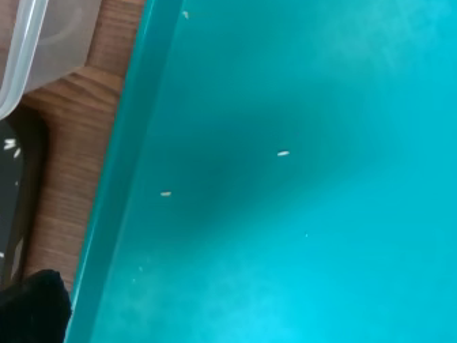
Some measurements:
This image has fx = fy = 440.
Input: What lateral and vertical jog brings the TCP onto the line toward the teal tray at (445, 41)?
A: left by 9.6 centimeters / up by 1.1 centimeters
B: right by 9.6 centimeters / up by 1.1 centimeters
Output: B: right by 9.6 centimeters / up by 1.1 centimeters
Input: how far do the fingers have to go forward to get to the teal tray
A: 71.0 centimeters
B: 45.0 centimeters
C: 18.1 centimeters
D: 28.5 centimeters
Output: C: 18.1 centimeters
